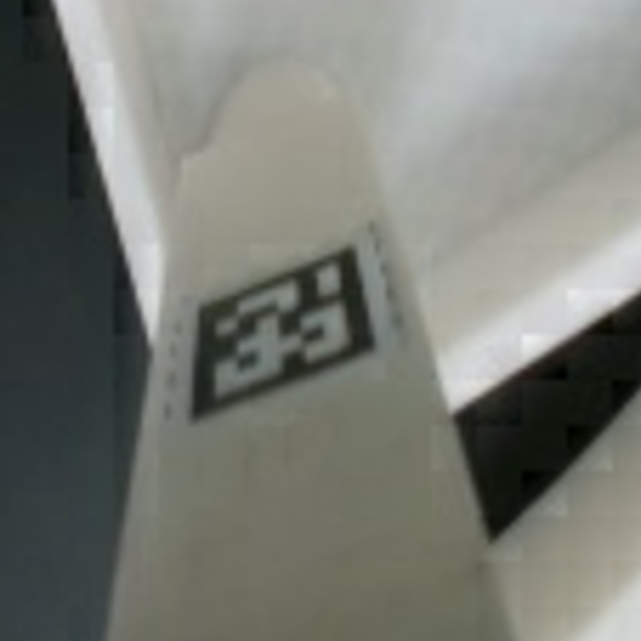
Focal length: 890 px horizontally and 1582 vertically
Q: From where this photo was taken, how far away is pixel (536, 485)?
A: 19.7 cm
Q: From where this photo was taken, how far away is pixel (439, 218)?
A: 18.2 cm
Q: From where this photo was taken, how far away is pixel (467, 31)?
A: 17.5 cm
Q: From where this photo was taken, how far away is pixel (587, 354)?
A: 19.2 cm
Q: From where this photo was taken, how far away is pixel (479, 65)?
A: 17.6 cm
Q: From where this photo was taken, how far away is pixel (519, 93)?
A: 17.8 cm
